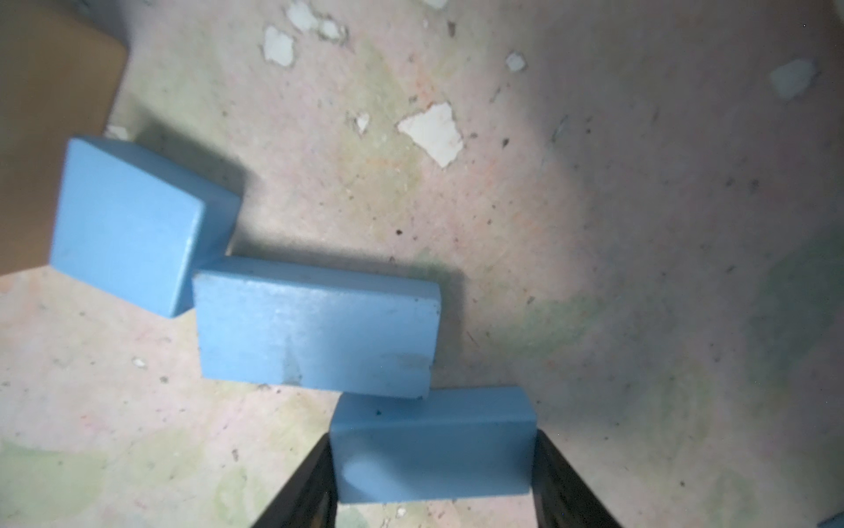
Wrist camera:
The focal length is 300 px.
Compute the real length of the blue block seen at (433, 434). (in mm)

I make the blue block seen at (433, 434) about 58 millimetres.

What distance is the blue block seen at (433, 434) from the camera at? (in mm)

I'd estimate 84 millimetres.

